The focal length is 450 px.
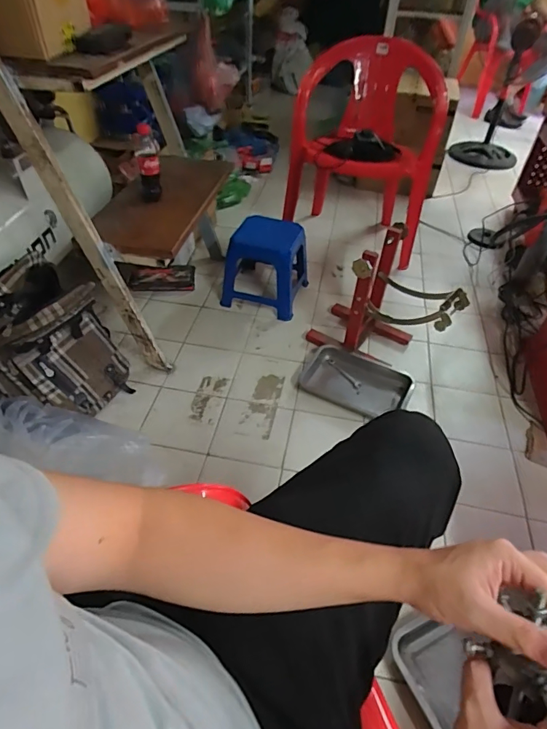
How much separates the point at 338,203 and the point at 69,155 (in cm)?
120.7

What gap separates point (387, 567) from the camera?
345 millimetres

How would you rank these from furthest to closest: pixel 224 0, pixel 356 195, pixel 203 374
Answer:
pixel 356 195
pixel 224 0
pixel 203 374

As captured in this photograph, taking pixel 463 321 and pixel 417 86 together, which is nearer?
pixel 463 321

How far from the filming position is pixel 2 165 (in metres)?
1.069

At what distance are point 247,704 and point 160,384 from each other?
101.0 centimetres

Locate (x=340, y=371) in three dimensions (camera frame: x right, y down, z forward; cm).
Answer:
(20.4, 2.2, 136.3)

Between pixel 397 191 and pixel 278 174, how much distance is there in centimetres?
70.1

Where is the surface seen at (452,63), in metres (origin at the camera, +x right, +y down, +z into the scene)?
(0.801, -1.350, 2.001)

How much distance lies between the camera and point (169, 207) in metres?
1.224

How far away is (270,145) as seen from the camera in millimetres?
2219

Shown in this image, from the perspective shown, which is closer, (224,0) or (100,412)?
(100,412)

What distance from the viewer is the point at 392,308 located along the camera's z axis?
1540 mm

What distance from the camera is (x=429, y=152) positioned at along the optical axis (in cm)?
144.2

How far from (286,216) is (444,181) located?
1.039 metres

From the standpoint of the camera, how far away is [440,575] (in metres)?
0.332

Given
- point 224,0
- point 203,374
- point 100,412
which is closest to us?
point 100,412

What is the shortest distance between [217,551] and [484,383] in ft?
3.923

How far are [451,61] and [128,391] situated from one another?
2.020 metres

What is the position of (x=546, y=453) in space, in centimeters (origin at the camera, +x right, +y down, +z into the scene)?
(70.8, 23.1, 115.8)

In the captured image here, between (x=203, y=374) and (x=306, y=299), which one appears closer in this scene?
(x=203, y=374)

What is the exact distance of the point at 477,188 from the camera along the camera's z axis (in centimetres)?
225.6

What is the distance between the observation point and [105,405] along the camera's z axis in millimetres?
1189
